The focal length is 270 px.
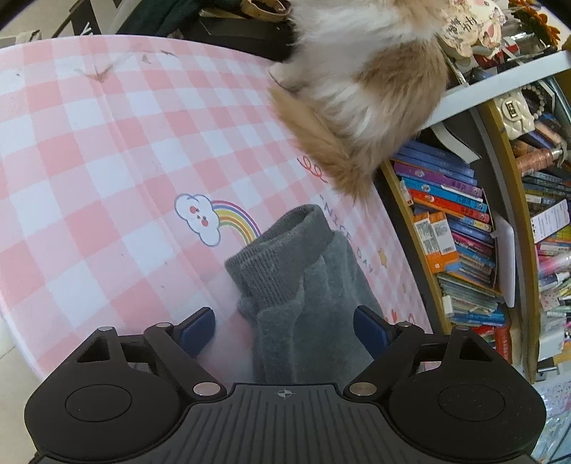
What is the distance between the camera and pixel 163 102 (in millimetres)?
175

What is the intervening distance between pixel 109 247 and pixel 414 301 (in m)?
0.576

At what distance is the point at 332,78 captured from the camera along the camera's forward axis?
1.010ft

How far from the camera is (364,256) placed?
1.237ft

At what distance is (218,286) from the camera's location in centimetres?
17.2

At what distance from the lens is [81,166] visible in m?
0.116

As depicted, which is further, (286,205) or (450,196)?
(450,196)

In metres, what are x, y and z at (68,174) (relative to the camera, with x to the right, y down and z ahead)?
(-0.122, -0.041, 0.108)

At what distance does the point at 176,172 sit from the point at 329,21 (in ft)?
0.822

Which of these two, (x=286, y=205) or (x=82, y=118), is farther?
(x=286, y=205)

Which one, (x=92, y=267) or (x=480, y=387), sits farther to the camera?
(x=92, y=267)

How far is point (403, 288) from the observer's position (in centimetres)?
49.7

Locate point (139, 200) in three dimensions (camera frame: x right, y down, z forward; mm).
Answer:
(-89, -28, 143)

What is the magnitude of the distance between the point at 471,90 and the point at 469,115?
155mm

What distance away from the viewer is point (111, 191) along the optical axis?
0.130 meters

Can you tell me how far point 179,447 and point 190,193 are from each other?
0.163m

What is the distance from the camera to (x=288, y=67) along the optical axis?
34.2 cm

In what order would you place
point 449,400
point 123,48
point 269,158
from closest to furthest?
1. point 449,400
2. point 123,48
3. point 269,158

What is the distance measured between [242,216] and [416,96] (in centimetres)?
30.4

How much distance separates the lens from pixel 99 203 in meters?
0.122

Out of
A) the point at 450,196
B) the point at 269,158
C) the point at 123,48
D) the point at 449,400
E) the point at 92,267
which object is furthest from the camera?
the point at 450,196

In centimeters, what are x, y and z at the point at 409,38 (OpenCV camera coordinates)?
(15.0, -25.4, 22.3)

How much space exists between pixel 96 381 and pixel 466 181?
0.705 metres
